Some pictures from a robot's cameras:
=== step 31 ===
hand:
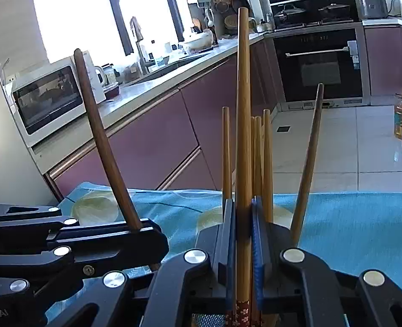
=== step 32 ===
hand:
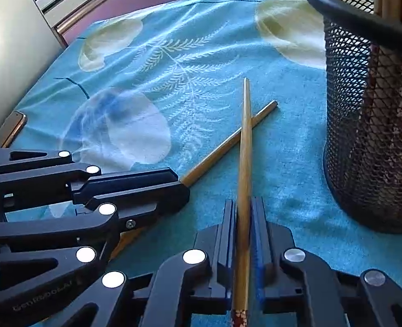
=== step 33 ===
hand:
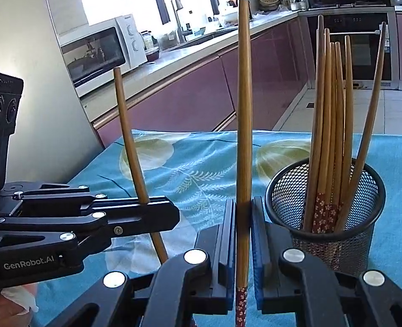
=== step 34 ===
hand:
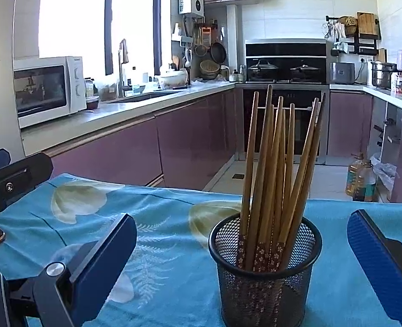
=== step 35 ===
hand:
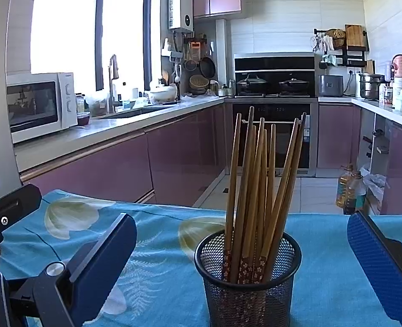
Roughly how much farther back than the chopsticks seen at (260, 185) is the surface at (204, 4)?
Around 2.25 metres.
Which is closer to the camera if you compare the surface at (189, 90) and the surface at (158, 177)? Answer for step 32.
The surface at (158, 177).
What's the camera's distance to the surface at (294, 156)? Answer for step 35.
Around 0.24 metres.
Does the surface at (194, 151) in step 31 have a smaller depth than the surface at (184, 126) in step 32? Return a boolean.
False
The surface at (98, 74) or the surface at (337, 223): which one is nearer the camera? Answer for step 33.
The surface at (337, 223).
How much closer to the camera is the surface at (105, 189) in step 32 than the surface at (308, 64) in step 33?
2.03 metres.
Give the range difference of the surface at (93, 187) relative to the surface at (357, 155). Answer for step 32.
Around 0.04 metres.
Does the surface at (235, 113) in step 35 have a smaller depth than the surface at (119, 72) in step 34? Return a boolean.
False
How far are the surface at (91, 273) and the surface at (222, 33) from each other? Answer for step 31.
Around 2.73 metres.
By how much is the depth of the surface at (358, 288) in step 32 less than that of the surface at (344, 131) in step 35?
2.07 metres.
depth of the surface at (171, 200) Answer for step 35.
Around 1.56 metres.
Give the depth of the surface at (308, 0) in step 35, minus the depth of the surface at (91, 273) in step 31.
2.22 metres.
